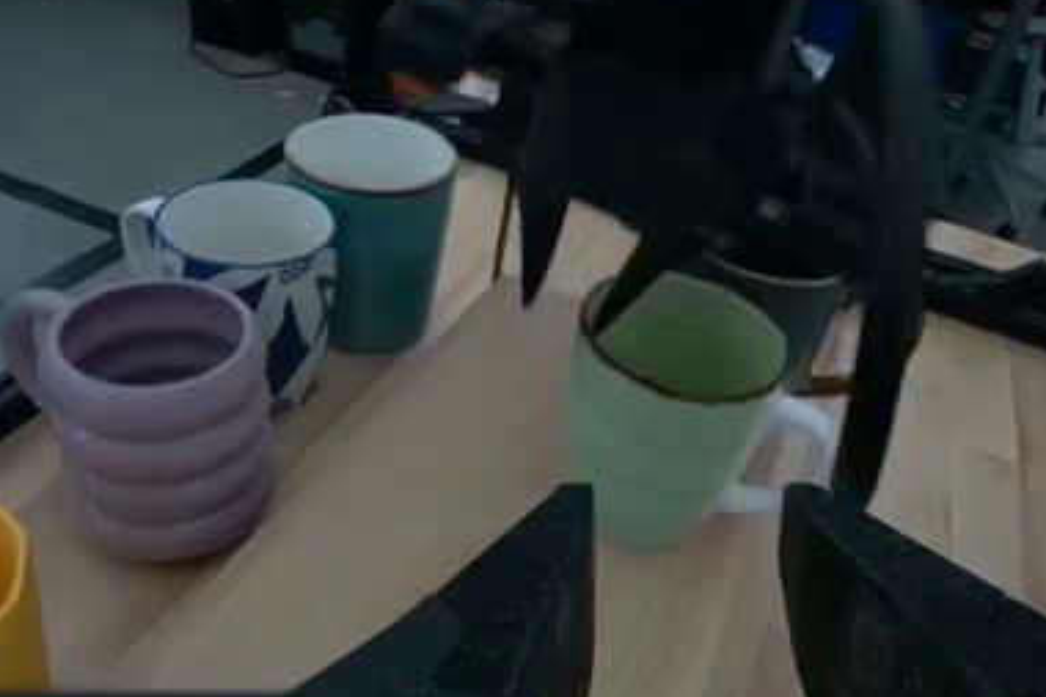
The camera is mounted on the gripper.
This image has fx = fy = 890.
To reach the blue mug at column 372, row 161, does the lavender mug at column 139, row 356 need to go left or right, judging by the image?
Right

which way does the lavender mug at column 139, row 356 move in the image to get to the blue mug at column 372, row 161, up or down?
Up

which way does the white patterned mug at column 238, row 232 move in the image to get to the lavender mug at column 139, row 356, up or down?
Down

which way would the white patterned mug at column 238, row 232 have to go, left or right, to be in the middle of the frame horizontally?
Right

